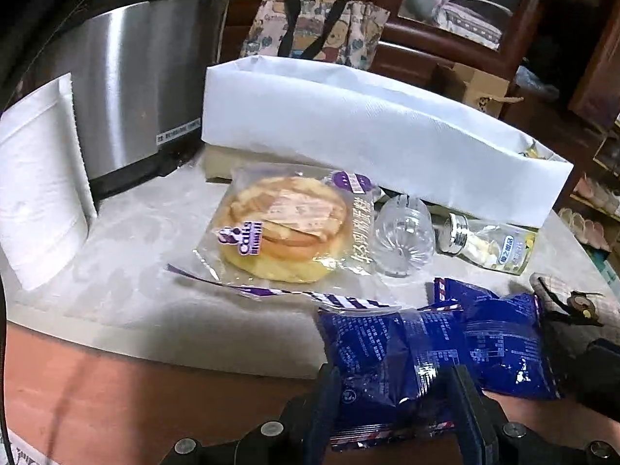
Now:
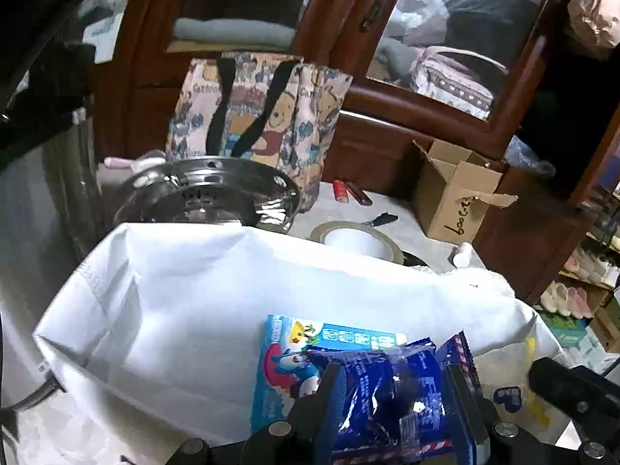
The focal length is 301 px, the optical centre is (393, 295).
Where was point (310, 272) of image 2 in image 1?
[381, 92]
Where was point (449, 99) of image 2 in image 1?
[465, 33]
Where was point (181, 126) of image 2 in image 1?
[253, 44]
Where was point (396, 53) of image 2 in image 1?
[419, 0]
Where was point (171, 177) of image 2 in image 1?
hidden
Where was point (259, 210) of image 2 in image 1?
hidden
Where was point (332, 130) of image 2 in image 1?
[374, 51]
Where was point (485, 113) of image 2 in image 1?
[495, 45]
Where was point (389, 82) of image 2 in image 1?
[416, 20]
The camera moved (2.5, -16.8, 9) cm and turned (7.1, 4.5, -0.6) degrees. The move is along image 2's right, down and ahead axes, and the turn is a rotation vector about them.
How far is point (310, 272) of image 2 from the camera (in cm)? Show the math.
Same point in image 1: (381, 92)
Lens distortion: too large to triangulate
Depth ≈ 20.2 cm
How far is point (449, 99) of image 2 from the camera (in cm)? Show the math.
Same point in image 1: (465, 33)
Lens distortion: too large to triangulate
Depth ≈ 48.1 cm
